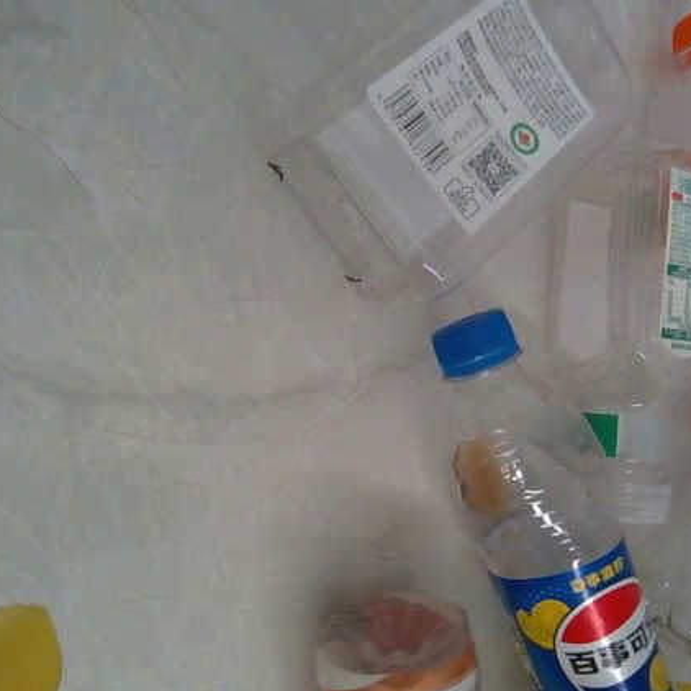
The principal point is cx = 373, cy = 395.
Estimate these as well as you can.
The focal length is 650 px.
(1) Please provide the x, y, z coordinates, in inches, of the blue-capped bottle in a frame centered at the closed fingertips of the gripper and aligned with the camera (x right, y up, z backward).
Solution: (2.5, -0.2, -6.2)
